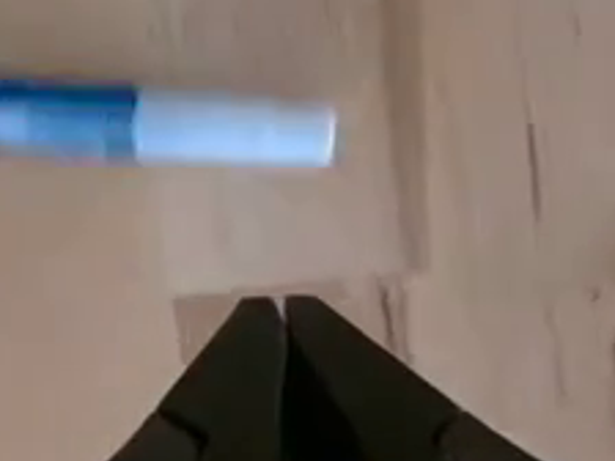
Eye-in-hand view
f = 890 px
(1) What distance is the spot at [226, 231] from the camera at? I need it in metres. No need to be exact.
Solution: 0.14 m
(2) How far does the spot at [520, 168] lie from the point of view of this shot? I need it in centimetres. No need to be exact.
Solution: 14 cm
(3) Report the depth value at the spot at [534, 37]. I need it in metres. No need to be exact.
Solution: 0.13 m
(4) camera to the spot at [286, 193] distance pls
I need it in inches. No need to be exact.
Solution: 5 in
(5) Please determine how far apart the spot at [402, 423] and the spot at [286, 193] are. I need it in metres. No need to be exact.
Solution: 0.07 m
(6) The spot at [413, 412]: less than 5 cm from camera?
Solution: no
